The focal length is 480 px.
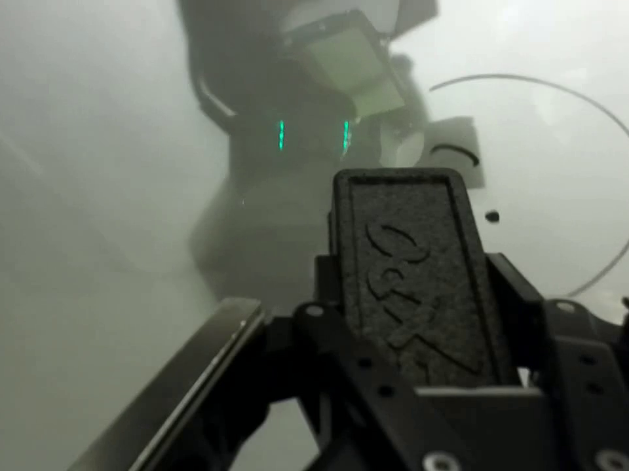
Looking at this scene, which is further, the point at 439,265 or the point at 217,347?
the point at 439,265

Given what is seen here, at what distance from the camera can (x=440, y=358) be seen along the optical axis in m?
0.13

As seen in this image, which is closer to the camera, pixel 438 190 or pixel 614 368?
pixel 614 368

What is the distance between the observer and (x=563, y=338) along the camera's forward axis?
0.10 m

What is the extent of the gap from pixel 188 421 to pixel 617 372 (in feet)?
0.27

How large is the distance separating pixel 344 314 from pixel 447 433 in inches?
2.66

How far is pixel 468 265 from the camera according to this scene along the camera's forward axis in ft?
0.50

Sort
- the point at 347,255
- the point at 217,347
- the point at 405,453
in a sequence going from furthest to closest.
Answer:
the point at 347,255
the point at 217,347
the point at 405,453

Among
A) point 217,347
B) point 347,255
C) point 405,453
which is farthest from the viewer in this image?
point 347,255

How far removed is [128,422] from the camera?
85mm

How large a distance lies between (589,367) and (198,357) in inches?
3.12

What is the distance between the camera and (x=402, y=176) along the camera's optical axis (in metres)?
0.17

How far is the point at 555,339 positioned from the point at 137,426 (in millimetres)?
86

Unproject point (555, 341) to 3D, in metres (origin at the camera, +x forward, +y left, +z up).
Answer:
(0.102, -0.052, -0.023)

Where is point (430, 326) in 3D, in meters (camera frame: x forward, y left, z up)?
(0.139, -0.034, -0.027)

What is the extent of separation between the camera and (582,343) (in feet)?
0.33

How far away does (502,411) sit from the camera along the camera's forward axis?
0.09 meters

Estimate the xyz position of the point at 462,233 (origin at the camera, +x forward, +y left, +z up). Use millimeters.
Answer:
(161, -50, 1)

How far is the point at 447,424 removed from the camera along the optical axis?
0.249ft

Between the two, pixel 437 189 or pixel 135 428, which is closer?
pixel 135 428

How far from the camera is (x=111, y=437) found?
3.25 inches

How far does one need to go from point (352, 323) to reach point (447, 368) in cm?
2.9
